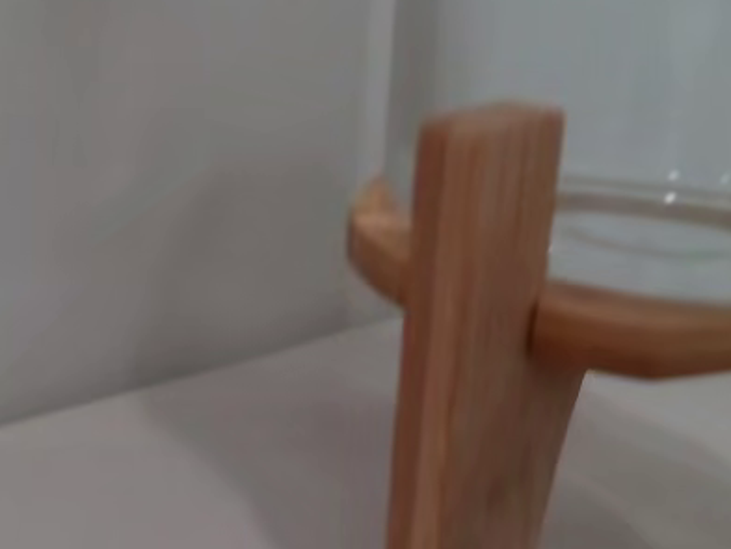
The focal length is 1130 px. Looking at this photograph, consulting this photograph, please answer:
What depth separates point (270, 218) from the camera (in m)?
0.453

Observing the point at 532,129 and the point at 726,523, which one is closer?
the point at 532,129

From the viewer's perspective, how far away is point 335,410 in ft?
1.377

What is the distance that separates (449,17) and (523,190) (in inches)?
2.42

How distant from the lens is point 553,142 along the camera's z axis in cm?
23.0

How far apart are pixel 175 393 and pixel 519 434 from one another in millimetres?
202

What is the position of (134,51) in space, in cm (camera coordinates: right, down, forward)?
(-8.0, -7.7, 38.8)

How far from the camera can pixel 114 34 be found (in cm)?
38.0

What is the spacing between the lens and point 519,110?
0.744 feet

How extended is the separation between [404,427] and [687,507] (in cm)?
17.8

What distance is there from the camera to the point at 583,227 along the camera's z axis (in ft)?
0.933

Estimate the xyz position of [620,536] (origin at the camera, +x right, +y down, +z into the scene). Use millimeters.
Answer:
(78, 81, 355)

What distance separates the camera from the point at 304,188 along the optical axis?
460mm

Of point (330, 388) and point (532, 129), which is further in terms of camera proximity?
point (330, 388)

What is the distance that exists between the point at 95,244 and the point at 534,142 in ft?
0.723

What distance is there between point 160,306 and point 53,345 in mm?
45

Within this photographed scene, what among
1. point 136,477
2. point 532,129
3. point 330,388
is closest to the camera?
point 532,129

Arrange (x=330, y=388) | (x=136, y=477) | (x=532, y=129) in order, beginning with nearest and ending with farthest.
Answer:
(x=532, y=129) → (x=136, y=477) → (x=330, y=388)

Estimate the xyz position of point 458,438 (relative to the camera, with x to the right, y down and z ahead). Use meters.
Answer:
(0.019, 0.033, 0.231)

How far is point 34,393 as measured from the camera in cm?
40.5

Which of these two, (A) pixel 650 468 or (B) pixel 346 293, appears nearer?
(A) pixel 650 468

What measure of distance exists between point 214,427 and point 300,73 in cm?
14.1

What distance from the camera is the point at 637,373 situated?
233mm
